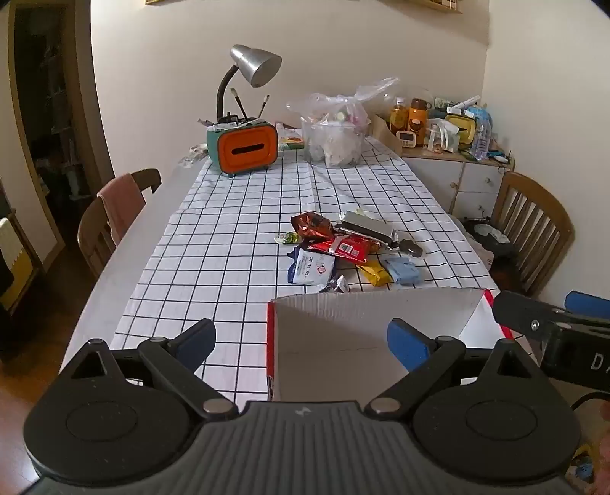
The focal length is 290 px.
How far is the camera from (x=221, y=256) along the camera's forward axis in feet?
1.731

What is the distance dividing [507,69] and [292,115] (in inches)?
41.16

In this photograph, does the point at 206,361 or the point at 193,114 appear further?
the point at 193,114

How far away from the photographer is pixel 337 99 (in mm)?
790

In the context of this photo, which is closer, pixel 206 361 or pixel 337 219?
pixel 206 361

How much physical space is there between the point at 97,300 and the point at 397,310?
1.658ft

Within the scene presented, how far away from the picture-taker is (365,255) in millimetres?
463

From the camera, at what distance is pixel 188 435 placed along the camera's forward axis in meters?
0.048

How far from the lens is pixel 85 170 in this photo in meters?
2.170

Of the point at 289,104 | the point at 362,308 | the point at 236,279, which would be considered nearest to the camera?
the point at 362,308

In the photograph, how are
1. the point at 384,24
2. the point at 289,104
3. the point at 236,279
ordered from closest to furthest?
the point at 236,279 < the point at 289,104 < the point at 384,24

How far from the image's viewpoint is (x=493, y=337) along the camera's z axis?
0.941ft

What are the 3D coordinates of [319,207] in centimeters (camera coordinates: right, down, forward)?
(4.1, -10.9, 66.1)

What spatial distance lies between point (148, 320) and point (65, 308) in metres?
1.634

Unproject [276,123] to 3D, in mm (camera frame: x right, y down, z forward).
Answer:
(-106, -549, 1113)

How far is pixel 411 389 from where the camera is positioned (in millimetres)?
64

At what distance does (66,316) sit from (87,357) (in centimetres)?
192.9

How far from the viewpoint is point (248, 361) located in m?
0.360

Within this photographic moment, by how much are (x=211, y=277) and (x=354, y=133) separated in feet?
2.001

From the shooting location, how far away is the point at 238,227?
602mm

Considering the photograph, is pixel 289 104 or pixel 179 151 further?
pixel 179 151

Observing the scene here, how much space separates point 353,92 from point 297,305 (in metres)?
1.086

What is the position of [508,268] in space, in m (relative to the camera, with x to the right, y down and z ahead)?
(0.836, 0.057, 0.932)
